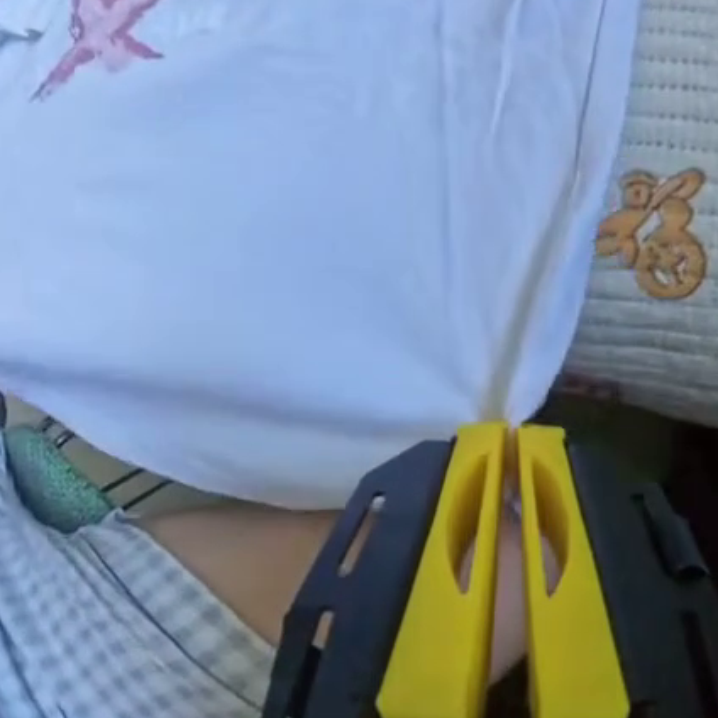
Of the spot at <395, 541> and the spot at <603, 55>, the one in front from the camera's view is the spot at <395, 541>.
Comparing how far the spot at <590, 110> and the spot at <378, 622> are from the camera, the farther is the spot at <590, 110>.
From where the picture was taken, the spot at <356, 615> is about 7.0 cm away.
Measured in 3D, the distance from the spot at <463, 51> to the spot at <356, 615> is 20.0 cm.
